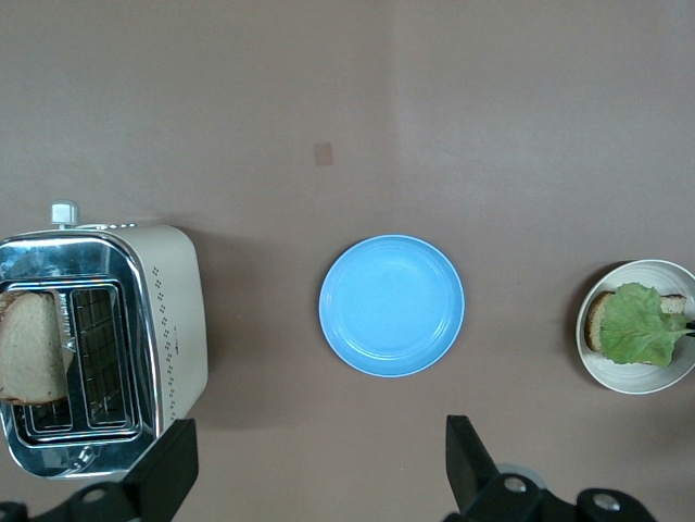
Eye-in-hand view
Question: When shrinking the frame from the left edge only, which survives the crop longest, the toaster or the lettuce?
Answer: the lettuce

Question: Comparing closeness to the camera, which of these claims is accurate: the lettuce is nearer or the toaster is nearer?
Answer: the toaster is nearer

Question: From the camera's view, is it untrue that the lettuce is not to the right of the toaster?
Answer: yes

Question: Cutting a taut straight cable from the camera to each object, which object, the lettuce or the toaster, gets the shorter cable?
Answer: the toaster

